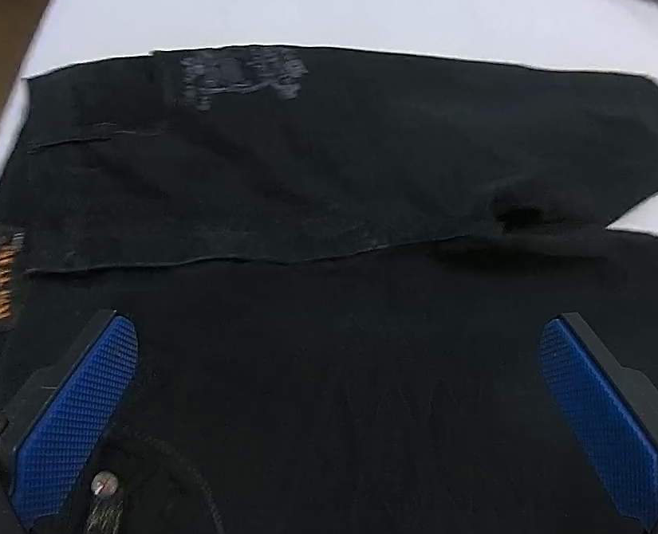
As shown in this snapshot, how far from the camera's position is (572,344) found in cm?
10.2

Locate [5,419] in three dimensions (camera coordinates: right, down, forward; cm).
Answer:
(-5.8, 3.1, 7.2)

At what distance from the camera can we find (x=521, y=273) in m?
0.329

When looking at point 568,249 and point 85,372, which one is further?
point 568,249

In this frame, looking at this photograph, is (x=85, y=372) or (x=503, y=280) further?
(x=503, y=280)

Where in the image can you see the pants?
(353, 380)

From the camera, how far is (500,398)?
0.913 ft

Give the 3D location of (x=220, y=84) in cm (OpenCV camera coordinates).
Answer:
(-9.1, -14.8, 37.6)

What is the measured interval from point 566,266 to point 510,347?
0.092 m

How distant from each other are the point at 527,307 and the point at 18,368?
12.42 inches

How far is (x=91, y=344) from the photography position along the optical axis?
0.098 metres

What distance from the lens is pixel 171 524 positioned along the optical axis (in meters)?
0.205

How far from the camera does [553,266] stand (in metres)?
0.338

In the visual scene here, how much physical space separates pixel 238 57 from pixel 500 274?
0.944 ft

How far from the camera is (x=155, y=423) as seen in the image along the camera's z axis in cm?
23.4

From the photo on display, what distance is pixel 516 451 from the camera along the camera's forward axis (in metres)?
0.260

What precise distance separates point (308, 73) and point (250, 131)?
0.099 meters
